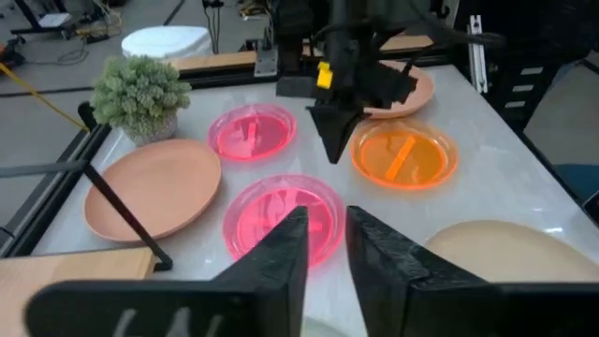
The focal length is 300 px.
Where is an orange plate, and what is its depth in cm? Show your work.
Location: (404, 154)
Endpoints: (351, 154), (457, 154)
Apparent span = 457 − 351 = 106 px
Real span ≈ 15.8 cm
Depth = focal length × real span / apparent span = 300 × 15.8 / 106 = 44.7 cm
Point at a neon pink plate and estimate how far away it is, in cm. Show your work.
Location: (253, 131)
Endpoints: (209, 132), (294, 132)
Apparent span = 294 − 209 = 85 px
Real span ≈ 15.7 cm
Depth = focal length × real span / apparent span = 300 × 15.7 / 85 = 55.4 cm
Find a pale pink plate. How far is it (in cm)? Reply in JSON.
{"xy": [163, 179], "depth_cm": 47.9}
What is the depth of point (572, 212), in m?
0.377
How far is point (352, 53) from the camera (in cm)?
32.6
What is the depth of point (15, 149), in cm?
209.0
